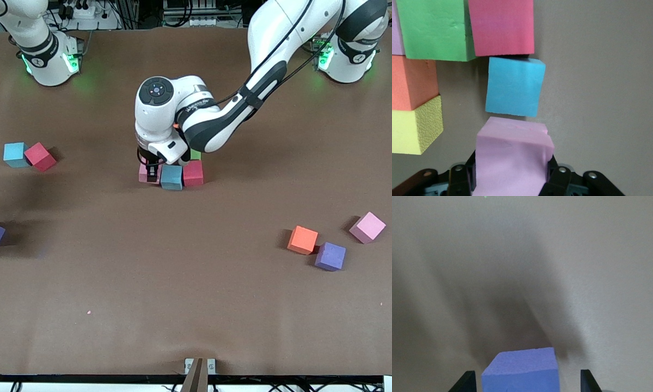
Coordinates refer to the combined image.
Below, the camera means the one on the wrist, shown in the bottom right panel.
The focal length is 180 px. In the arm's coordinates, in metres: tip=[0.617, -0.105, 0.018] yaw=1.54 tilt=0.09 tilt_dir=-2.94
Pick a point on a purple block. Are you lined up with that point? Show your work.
Purple block: pixel (523, 385)
Going straight down, the gripper lands at: (528, 372)
Gap right in the image ≈ -0.002 m
Gap up in the image ≈ 0.004 m
Image right, in the arm's axes = (cos(yaw), sin(yaw)) = (cos(1.54), sin(1.54)) = (0.031, 1.000)
Image up, in the arm's axes = (-sin(yaw), cos(yaw)) = (-1.000, 0.031)
Move = gap right × image right + gap up × image up = -0.002 × (0.031, 1.000) + 0.004 × (-1.000, 0.031) = (-0.004, -0.002) m
New position = tip + move = (0.617, -0.105) + (-0.004, -0.002) = (0.613, -0.107) m
Length of the move = √((-0.004)² + (-0.002)²) = 0.004 m
Lined up (within 0.02 m)? 0.004 < 0.02, so yes
